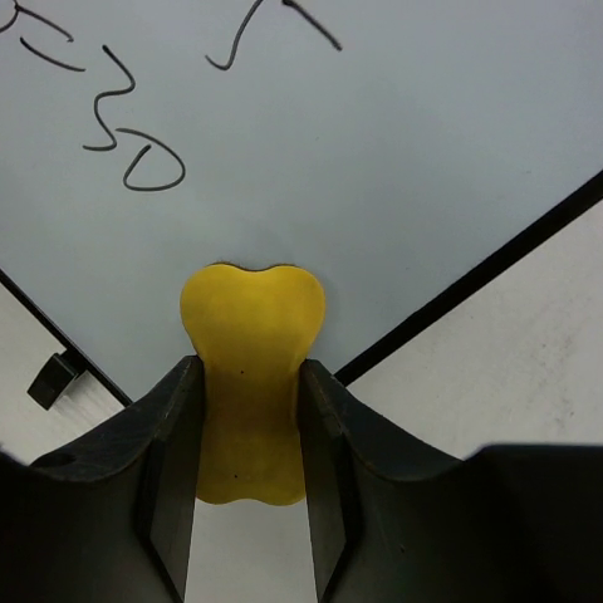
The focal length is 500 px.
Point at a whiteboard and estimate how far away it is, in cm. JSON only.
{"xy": [376, 163], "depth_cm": 13.6}
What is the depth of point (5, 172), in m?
0.19
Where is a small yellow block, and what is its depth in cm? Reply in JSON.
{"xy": [253, 323], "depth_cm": 13.1}
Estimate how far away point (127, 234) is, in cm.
18.0
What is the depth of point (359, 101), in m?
0.13
